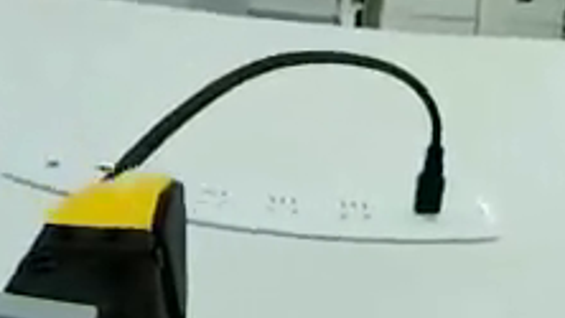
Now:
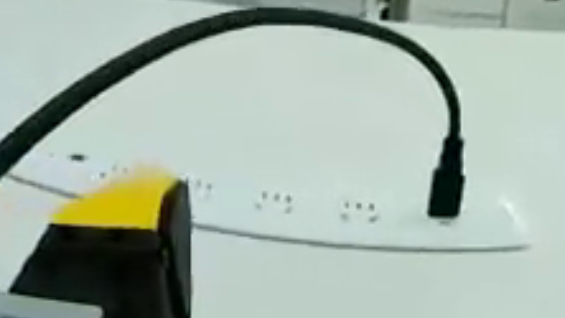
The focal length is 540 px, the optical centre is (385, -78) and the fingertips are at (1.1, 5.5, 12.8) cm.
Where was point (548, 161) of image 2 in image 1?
[524, 164]
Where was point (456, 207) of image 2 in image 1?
[438, 205]
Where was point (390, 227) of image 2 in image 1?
[380, 223]
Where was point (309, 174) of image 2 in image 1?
[300, 175]
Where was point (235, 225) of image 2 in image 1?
[231, 221]
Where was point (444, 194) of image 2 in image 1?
[427, 194]
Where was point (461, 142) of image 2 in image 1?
[442, 150]
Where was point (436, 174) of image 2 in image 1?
[421, 177]
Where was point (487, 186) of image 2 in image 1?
[466, 187]
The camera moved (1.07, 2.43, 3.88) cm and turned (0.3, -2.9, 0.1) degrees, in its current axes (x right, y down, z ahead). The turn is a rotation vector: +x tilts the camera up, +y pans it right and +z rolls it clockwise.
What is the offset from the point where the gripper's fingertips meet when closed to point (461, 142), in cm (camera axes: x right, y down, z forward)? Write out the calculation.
Match in image 1: (442, 150)
Lens distortion: too large to triangulate
Estimated depth ≈ 24.8 cm
Right of the camera ≈ 3.8 cm
Down from the camera ≈ 10.9 cm
Offset = (right, down, depth) - fingertips = (3.8, 10.9, 24.8) - (1.1, 5.5, 12.8) = (2.7, 5.4, 12.0) cm
Between the fingers? no
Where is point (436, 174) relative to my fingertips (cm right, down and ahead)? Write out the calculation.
Match in image 1: (421, 177)
Lens distortion: large, but it mostly cancels out here
Without the rotation = (421, 177) rotated by (-0.3, 2.9, -0.1) degrees = (449, 182)
Shift in x = 449 - 436 = 13 px
Pixels from centre = 449 - 385 = 64 px
Depth = (focal length * move right - pixels from centre * move ahead) / shift = (540 * 1.07 - 64 * 3.88) / 13 = (577.8 - 248.32) / 13 = 329.48 / 13 = 25.3 cm
Right of the camera ≈ 2.6 cm
Down from the camera ≈ 12.8 cm
Offset = (right, down, depth) - fingertips = (2.6, 12.8, 25.3) - (1.1, 5.5, 12.8) = (1.5, 7.3, 12.5) cm
Between the fingers? no
